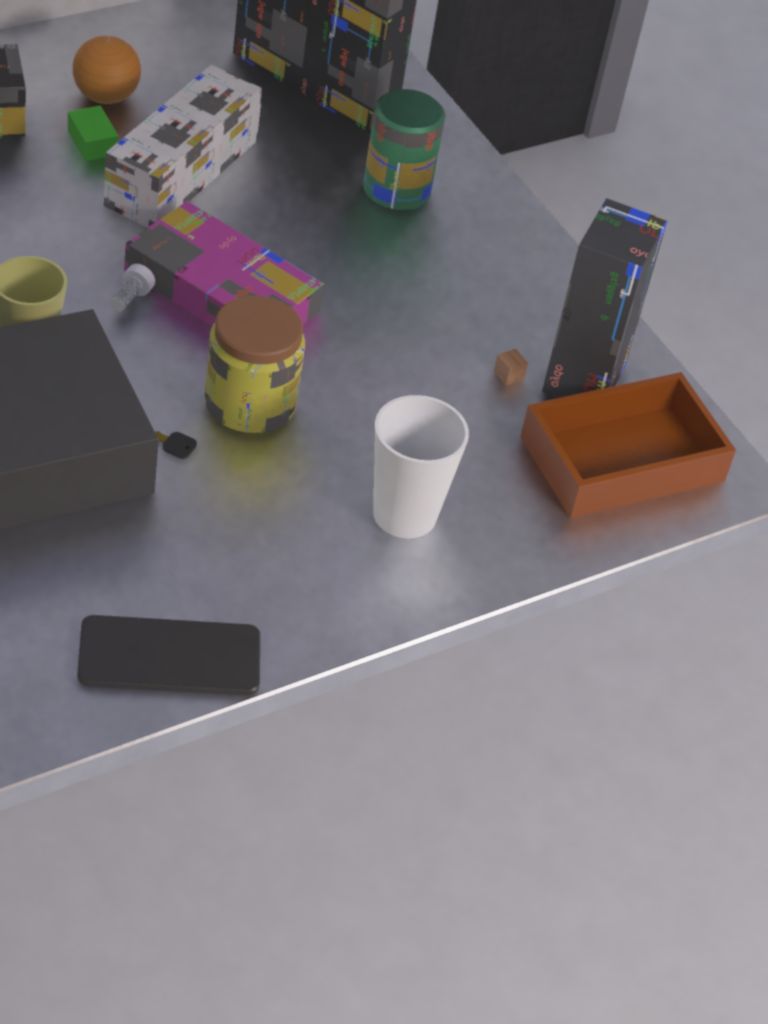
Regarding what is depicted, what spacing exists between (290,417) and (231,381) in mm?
85

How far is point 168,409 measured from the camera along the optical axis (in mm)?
2084

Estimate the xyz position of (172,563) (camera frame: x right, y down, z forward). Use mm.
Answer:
(-189, 46, 1954)

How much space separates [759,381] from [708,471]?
3.925 ft

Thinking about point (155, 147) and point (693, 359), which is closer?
point (155, 147)

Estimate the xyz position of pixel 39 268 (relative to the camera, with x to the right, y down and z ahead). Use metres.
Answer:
(-0.328, -0.232, 2.079)

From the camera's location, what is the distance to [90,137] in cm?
230.7

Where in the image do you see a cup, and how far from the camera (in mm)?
(410, 480), 1941 mm

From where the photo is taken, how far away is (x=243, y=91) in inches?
91.27

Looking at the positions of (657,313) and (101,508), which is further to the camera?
(657,313)

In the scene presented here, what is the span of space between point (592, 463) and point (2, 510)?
56.7 cm

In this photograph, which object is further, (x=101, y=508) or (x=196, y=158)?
(x=196, y=158)

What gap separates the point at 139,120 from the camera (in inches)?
93.61

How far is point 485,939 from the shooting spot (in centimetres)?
253.4

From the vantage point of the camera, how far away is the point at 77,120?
2.323 meters

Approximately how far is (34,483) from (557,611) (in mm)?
1114

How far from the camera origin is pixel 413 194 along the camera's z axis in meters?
2.313

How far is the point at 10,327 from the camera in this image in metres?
2.027
